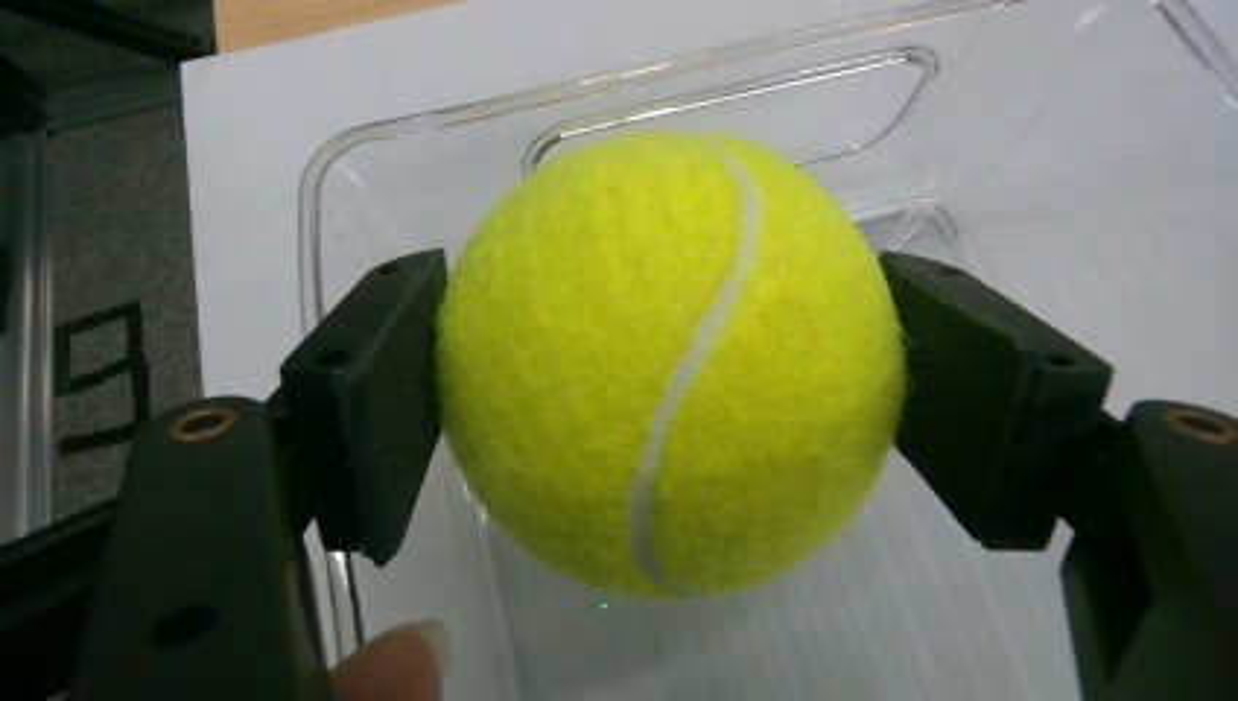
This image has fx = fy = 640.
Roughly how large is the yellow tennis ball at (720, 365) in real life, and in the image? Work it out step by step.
True size ≈ 6.8 cm
Edges: (439, 365), (903, 365)
Size in the image = 903 - 439 = 464 px
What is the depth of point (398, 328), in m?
0.086
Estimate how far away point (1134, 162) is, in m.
0.189
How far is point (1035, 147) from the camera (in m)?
0.190
